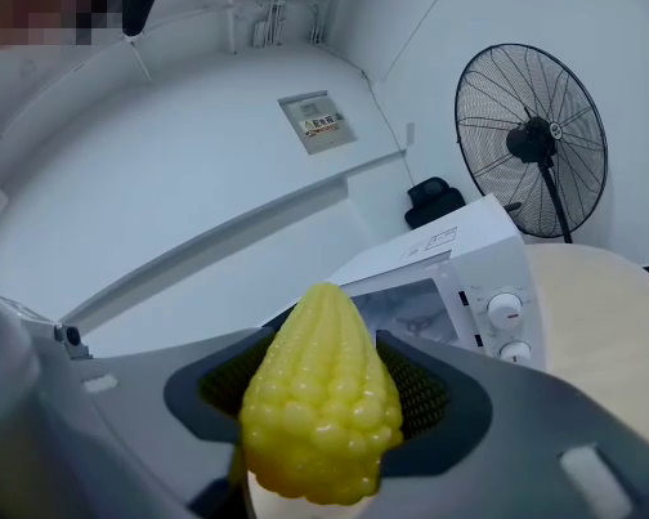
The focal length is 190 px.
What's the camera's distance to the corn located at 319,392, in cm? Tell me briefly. The distance from the camera to the corn located at 319,392 is 8.2 cm.
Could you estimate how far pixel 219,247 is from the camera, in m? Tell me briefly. The distance between the lens and pixel 219,247 is 1.167 m.
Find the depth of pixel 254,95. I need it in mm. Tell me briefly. The estimated depth of pixel 254,95 from the camera is 1130 mm.
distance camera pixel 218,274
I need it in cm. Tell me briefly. Pixel 218,274 is at a depth of 115.4 cm.
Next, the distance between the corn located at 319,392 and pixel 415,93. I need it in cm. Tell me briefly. The distance of the corn located at 319,392 from pixel 415,93 is about 182.5 cm.
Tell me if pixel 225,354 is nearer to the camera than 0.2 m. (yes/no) yes
